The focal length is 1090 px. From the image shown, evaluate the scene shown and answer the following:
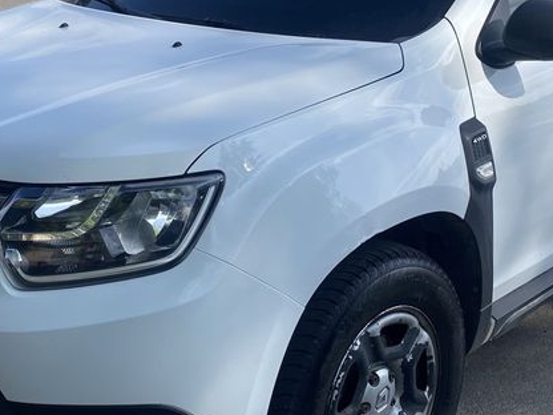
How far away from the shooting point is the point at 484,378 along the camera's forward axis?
385cm

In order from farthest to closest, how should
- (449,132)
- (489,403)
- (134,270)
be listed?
1. (489,403)
2. (449,132)
3. (134,270)

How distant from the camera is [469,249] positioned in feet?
9.84

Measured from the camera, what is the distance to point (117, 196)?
2385 mm

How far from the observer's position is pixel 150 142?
2.43 m

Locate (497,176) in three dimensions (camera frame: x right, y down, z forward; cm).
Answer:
(62, -9, 303)

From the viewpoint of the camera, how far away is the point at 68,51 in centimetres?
313

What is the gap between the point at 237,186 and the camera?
239 cm

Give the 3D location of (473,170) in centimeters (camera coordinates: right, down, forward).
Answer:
(53, -10, 291)

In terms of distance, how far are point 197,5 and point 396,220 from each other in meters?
1.27

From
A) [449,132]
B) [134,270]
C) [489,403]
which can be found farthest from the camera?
[489,403]

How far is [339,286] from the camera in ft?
8.50

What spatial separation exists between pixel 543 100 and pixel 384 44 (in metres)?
0.53

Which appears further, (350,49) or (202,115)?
(350,49)

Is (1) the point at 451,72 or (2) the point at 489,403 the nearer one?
(1) the point at 451,72

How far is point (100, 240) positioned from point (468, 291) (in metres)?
1.19

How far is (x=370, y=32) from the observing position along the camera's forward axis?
312 centimetres

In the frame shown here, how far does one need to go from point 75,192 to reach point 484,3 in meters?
1.41

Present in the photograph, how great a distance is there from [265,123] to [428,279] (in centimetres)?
63

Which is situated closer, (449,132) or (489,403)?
(449,132)

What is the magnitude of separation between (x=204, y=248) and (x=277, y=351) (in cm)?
31

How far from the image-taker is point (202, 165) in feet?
7.84

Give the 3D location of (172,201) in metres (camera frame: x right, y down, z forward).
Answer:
(-0.23, -0.01, 2.38)
